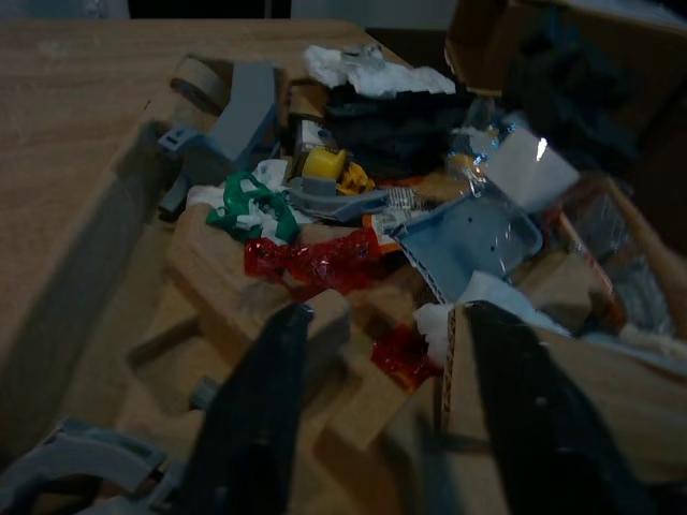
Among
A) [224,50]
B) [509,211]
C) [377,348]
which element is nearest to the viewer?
[377,348]

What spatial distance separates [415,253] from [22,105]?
32.1 cm

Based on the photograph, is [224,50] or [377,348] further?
[224,50]

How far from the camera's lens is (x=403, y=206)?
0.814ft

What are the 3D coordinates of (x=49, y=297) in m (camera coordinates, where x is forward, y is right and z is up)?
(0.158, -0.111, -0.015)

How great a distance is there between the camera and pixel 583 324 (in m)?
0.214

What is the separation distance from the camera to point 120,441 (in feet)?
0.412

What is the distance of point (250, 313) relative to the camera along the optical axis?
182mm

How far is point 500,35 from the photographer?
1.434ft

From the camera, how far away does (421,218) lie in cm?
20.3

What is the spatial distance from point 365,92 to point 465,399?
20.7cm

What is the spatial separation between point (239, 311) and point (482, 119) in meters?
0.193

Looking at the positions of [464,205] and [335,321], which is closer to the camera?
[335,321]

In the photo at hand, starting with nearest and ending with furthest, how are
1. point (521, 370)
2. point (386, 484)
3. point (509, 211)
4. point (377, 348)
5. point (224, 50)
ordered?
point (521, 370)
point (386, 484)
point (377, 348)
point (509, 211)
point (224, 50)

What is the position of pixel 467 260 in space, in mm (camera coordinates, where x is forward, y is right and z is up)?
(206, 56, -1)

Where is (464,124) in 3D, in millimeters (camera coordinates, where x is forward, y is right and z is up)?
(272, 72, 84)

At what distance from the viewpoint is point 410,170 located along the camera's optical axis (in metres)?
0.285

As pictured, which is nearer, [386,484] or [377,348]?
[386,484]

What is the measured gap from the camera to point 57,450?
12.3 cm

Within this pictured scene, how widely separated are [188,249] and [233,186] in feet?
0.130

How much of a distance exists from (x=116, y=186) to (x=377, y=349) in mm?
147

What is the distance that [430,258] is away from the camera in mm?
196

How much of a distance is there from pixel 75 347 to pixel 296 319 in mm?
123
